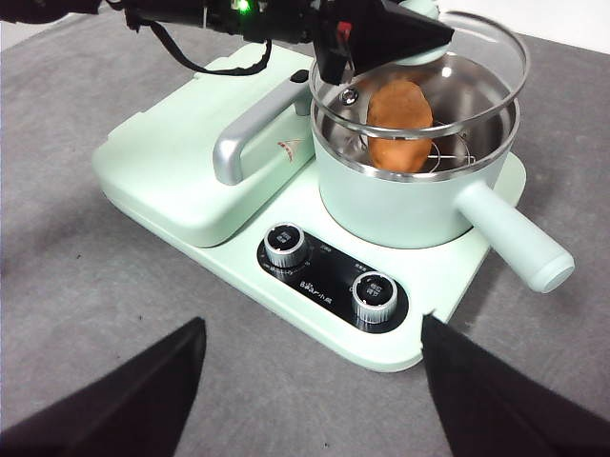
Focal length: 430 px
Query: Suppose someone pokes the lid seen at (447, 128) so it slides right in the picture; does it go away from the centre or toward the centre of the frame?
Result: Away from the centre
Query: Using top-left origin pixel coordinates, which of the lid seen at (447, 128) or the steamer seen at (400, 205) has the minimum vertical coordinate?
Result: The lid
Query: To put the steamer seen at (400, 205) at the image centre by sliding the object itself, should it move left or right?
Result: Left
